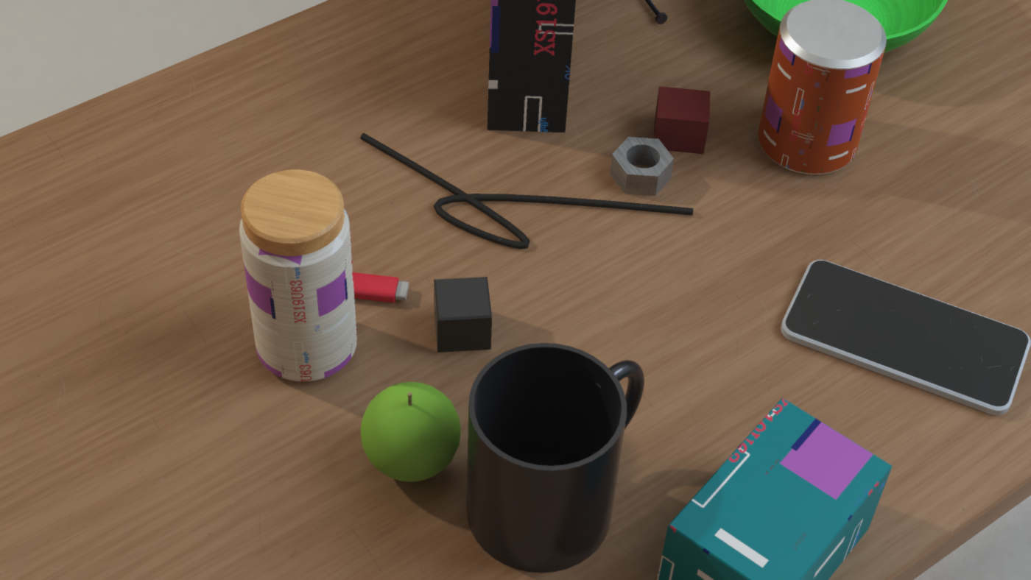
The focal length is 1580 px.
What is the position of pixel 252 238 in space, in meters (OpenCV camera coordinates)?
(-0.155, -0.030, 0.929)

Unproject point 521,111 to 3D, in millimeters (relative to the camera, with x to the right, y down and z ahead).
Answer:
(5, -131, 1164)

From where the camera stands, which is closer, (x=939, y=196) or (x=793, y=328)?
(x=793, y=328)

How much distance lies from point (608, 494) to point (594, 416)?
0.170ft

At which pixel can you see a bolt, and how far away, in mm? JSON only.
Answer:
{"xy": [659, 15], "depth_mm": 1259}

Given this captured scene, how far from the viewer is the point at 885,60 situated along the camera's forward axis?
1247 millimetres

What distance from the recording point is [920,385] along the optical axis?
1.031 m

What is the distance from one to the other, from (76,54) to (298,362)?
1281 millimetres

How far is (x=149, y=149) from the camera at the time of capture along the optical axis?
1.154 metres

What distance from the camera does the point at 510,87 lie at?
3.761 feet

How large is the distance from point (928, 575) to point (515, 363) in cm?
89.4

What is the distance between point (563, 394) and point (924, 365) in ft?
0.847

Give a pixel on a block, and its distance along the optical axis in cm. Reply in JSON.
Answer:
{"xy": [682, 119], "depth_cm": 114.7}

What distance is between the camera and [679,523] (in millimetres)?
879

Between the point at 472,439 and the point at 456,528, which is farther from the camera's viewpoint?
the point at 456,528

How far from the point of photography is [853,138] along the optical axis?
114.0 centimetres

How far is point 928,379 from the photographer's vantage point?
102.9 cm

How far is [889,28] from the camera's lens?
49.73 inches

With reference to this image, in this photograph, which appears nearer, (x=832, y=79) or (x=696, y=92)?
(x=832, y=79)
